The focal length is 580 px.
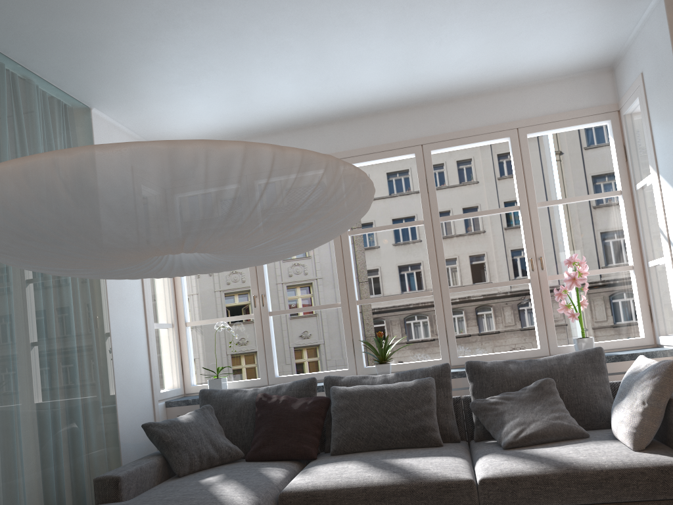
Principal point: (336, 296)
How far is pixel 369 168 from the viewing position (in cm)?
6128

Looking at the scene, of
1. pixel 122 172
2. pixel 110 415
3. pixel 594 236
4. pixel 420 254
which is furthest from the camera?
pixel 420 254

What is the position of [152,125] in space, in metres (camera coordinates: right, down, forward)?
(-1.32, -1.23, 4.18)

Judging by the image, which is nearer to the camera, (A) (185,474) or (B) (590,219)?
(A) (185,474)

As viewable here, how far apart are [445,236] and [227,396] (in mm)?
56200

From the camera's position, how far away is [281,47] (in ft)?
10.8

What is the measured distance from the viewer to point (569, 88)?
4.15m

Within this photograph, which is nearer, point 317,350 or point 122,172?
point 122,172

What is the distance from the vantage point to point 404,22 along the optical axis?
3188mm

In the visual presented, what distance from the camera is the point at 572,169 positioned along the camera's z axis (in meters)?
51.0

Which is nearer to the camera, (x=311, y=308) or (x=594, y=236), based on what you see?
(x=311, y=308)

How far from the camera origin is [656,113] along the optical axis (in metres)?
3.46

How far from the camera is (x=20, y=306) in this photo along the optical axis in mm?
2924

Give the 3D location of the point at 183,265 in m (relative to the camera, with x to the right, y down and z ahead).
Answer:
(-0.60, -0.12, 2.27)

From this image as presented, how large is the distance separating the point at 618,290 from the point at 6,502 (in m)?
52.7

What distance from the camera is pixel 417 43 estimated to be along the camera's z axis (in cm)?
343

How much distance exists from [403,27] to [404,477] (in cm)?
241

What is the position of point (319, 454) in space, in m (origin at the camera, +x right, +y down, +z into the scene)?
(-0.11, 1.00, 3.67)

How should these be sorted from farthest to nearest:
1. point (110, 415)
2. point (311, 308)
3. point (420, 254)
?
point (420, 254), point (311, 308), point (110, 415)

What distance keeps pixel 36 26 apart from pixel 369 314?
57.4m

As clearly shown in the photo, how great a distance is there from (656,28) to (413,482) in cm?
287

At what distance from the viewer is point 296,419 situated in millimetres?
3545

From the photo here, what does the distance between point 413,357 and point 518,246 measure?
1494 cm
